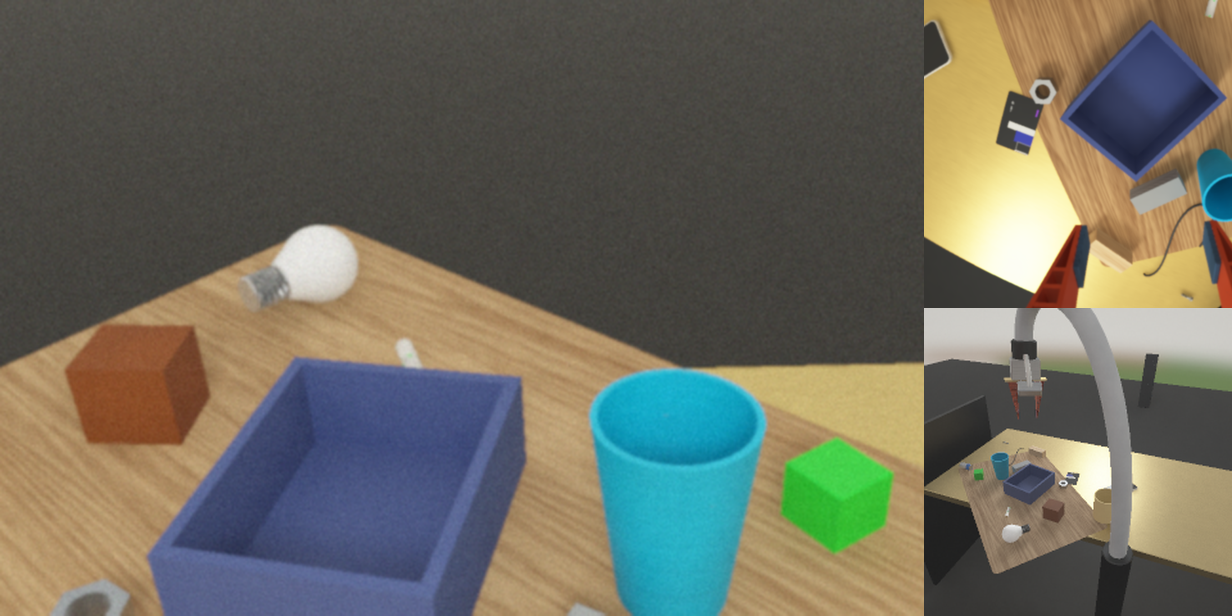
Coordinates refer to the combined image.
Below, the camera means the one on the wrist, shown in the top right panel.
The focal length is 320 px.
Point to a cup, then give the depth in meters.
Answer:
(1225, 191), 0.407 meters

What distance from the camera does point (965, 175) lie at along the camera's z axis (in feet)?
1.670

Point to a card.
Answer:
(1018,123)

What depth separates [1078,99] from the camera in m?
0.372

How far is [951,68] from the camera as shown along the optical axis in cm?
43.4

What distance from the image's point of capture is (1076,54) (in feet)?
1.319

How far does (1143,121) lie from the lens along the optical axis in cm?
42.3

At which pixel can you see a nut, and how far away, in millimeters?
[1038,95], 423 millimeters

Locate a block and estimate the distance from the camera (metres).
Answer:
[1158, 191], 0.439 metres

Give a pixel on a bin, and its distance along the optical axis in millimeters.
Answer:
(1143, 102), 412 millimeters

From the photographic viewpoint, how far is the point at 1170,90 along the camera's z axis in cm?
40.0

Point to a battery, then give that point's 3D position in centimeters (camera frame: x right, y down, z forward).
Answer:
[1213, 1], at (15.6, -19.0, 33.5)

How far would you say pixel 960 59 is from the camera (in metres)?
0.427
